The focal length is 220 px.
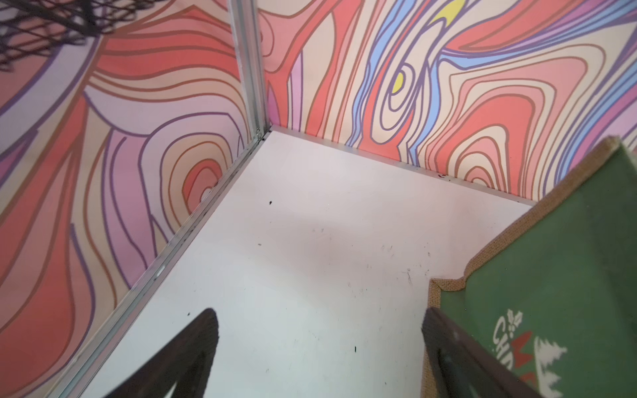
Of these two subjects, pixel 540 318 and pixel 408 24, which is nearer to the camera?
pixel 540 318

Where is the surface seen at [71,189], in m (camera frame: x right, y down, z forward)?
(-0.243, -0.006, 0.218)

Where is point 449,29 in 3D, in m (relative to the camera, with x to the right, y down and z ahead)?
(0.190, -0.228, 0.326)

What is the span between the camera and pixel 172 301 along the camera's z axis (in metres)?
0.271

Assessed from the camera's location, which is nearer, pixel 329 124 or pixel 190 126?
pixel 190 126

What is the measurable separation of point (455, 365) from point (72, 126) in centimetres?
32.5

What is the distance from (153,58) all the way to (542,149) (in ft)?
1.965

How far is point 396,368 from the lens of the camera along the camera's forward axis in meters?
0.249

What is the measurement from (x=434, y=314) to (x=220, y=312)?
25.8cm

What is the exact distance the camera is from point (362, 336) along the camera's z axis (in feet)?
0.870

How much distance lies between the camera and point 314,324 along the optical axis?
0.882ft

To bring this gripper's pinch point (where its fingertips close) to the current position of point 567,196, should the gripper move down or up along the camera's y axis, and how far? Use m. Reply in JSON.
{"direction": "up", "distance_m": 0.051}

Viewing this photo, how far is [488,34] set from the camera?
0.314 m

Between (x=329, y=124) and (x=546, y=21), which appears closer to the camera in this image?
(x=546, y=21)

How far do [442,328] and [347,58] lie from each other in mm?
418

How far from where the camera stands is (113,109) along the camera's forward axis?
23.5cm

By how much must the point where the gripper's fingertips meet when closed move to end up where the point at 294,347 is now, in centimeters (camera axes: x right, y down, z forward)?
(-2.7, 11.0, 15.9)

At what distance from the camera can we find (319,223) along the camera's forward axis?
354mm

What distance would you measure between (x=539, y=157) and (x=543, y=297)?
0.365 metres

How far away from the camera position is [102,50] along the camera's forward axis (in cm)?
21.3

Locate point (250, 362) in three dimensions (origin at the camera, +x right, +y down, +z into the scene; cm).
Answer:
(-7.4, 16.9, 24.2)

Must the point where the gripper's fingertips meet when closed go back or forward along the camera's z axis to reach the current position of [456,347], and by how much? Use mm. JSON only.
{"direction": "back", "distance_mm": 21}

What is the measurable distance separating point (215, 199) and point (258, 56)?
27.0 cm

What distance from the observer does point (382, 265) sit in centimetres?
32.0

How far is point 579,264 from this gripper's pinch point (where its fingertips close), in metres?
0.162

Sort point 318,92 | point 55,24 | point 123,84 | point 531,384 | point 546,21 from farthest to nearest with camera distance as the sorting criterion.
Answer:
point 318,92
point 546,21
point 123,84
point 55,24
point 531,384

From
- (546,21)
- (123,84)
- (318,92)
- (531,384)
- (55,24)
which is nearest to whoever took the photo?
(531,384)
